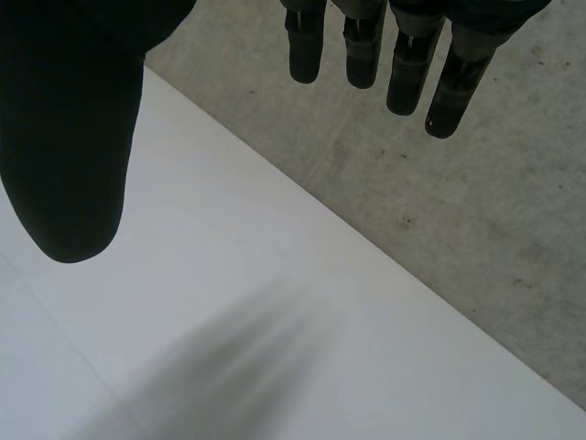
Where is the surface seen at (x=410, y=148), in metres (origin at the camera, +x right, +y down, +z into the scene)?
(0.215, -0.121, 0.640)

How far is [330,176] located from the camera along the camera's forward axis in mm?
721

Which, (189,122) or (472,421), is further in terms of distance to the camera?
(189,122)

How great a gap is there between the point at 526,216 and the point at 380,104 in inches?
12.04

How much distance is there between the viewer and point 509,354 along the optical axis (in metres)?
0.609

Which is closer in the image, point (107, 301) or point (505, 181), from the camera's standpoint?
point (107, 301)

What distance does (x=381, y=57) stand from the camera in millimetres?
633

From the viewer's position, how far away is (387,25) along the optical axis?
61.9 cm

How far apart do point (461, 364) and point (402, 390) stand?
5.76 inches

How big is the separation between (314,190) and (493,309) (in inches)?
15.38

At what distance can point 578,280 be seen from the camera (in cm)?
55.6

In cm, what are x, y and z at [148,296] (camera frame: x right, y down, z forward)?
(-15.2, 8.6, 38.9)

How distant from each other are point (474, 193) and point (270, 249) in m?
0.356

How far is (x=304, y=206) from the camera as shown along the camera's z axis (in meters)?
0.686

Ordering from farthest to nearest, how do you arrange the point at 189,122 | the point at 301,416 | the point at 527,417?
the point at 189,122, the point at 527,417, the point at 301,416

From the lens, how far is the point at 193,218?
0.523 m

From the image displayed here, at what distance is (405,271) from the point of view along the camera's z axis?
0.666 m

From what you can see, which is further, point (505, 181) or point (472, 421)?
point (505, 181)

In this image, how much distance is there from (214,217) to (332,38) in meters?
0.405

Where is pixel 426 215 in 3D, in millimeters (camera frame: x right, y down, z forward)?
(245, -2, 646)

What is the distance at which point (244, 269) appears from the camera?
1.588ft

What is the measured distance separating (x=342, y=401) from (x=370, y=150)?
442 millimetres

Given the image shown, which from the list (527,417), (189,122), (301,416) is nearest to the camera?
(301,416)
